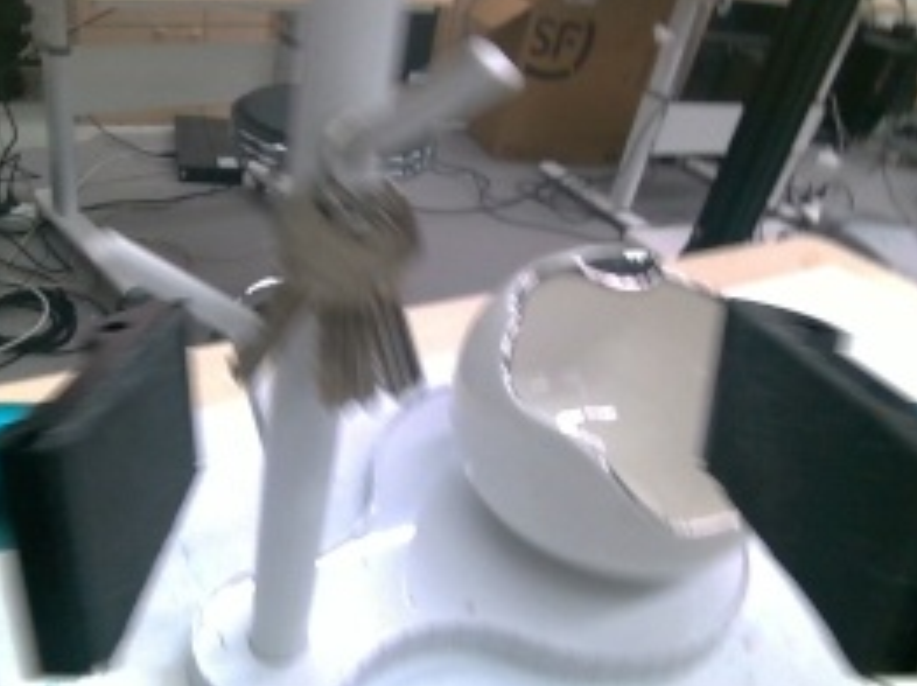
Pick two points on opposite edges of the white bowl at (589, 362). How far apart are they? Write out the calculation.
Actual size ≈ 12.3 cm
Edge pixels: (578, 249), (604, 570)
Size in the image = √((604 - 578)² + (570 - 249)²) = 322 px
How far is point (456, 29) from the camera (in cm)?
258.2
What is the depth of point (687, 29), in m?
2.168
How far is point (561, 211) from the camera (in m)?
2.449
